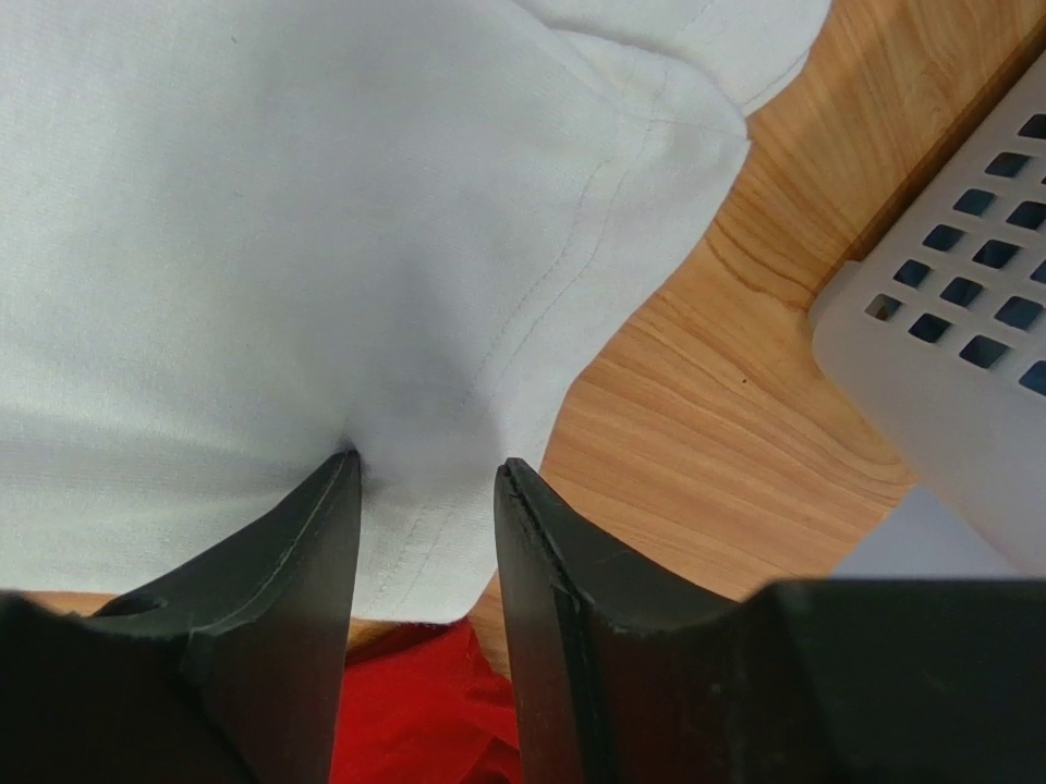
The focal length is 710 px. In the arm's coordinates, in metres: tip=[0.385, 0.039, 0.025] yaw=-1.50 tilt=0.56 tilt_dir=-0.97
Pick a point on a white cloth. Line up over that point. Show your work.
White cloth: pixel (172, 243)
Going straight down, the gripper lands at: (407, 449)
Error right in the picture: about -0.037 m
Error up in the picture: about 0.053 m
Picture right, in the arm's axes = (cos(yaw), sin(yaw)) = (cos(-1.50), sin(-1.50)) = (0.071, -0.997)
Picture up, in the arm's axes = (-sin(yaw), cos(yaw)) = (0.997, 0.071)
Move = error right * picture right + error up * picture up = -0.037 * (0.071, -0.997) + 0.053 * (0.997, 0.071) = (0.050, 0.041) m
Goal = tip + move = (0.385, 0.039) + (0.050, 0.041) = (0.435, 0.080) m
Distance to move = sqrt(0.050^2 + 0.041^2) = 0.065 m
Lined up to begin with (within 0.02 m)? 0.065 >= 0.02, so no
